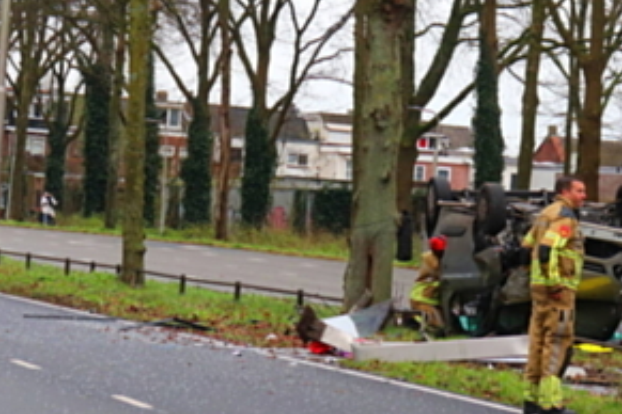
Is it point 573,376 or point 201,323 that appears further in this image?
point 201,323

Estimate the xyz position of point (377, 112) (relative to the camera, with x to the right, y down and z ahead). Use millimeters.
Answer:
(799, -1146, 20334)

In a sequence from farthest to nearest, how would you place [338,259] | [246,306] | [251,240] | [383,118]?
1. [251,240]
2. [338,259]
3. [246,306]
4. [383,118]

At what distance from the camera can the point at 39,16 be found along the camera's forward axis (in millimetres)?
54473

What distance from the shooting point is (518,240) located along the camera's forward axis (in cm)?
1855

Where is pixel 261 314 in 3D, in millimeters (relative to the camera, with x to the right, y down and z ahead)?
(-662, 1456, 22779)

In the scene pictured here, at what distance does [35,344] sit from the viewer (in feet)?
59.6

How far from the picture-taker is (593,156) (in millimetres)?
33795

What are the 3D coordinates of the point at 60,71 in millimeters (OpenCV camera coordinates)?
(-9495, -5155, 64267)

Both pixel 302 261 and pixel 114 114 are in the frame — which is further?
pixel 114 114

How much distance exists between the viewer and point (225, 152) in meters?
53.1

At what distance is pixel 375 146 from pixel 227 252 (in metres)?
27.2

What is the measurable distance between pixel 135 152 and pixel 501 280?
9760mm

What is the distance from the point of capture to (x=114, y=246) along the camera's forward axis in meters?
48.5

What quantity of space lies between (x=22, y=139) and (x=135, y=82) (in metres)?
35.1

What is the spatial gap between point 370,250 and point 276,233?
3421 centimetres

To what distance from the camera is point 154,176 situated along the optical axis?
67.3 meters

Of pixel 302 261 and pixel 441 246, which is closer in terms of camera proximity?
pixel 441 246

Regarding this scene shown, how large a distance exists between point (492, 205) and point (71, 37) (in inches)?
1672

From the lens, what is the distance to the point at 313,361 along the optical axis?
58.3ft

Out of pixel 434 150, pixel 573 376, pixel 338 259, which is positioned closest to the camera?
pixel 573 376

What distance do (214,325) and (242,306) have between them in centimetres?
240

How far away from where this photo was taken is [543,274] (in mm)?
13248
